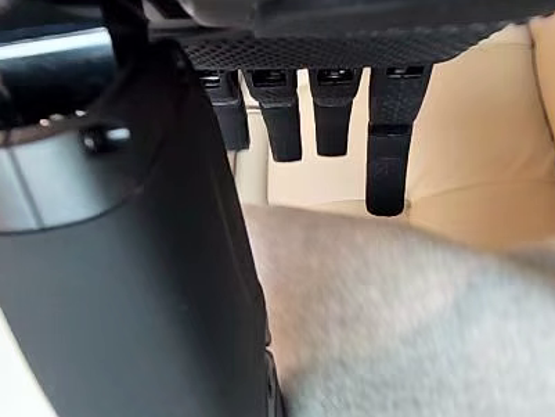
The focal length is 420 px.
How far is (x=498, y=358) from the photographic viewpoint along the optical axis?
0.370 ft

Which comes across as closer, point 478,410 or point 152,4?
point 152,4

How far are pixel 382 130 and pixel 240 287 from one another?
0.268 feet

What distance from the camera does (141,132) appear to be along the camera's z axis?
0.165ft

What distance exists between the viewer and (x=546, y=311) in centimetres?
11.3

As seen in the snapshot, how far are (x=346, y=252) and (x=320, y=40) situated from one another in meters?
0.069

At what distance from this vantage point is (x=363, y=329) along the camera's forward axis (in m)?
0.121

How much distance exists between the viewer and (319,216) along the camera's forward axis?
0.145 meters

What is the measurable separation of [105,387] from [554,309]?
112mm

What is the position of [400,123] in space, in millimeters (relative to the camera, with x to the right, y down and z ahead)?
(39, -27, 130)

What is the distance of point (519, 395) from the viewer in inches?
4.43

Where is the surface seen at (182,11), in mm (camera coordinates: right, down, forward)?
(-15, -31, 65)

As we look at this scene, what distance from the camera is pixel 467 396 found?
0.376 feet

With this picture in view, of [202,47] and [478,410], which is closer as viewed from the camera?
[202,47]

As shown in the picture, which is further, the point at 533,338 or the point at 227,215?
the point at 533,338

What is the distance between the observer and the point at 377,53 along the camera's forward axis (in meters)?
0.081

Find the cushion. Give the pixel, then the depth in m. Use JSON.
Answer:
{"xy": [486, 383], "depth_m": 0.114}
